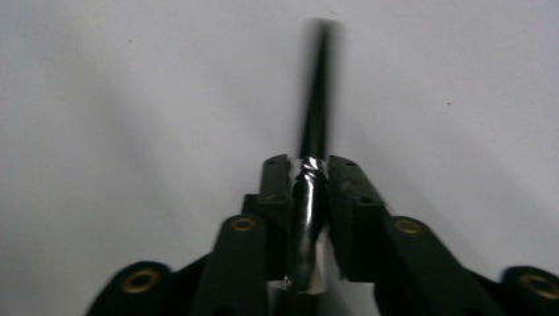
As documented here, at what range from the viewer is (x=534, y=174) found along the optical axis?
0.111 metres

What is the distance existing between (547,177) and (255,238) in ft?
0.393

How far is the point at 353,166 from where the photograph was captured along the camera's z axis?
0.090 m

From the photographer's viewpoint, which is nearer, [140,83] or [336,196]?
[336,196]

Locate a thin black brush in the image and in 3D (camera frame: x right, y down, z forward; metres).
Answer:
(321,92), at (0.018, -0.029, 0.124)

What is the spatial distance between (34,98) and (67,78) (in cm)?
1.7

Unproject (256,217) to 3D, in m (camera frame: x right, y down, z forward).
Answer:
(-0.005, 0.015, 0.071)

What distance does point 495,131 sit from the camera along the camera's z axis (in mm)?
119

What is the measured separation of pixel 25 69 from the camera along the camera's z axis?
140mm

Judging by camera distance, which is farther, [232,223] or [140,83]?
[140,83]

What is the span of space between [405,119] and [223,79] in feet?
0.273

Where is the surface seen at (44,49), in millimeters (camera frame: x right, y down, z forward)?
(-119, -56, 144)

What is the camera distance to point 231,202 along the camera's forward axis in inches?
4.37

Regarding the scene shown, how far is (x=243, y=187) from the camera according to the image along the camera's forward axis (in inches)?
4.45

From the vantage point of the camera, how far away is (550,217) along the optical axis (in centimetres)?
10.4

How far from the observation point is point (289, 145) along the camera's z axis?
11.0cm

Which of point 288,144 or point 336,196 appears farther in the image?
point 288,144

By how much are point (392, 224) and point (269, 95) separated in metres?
0.082
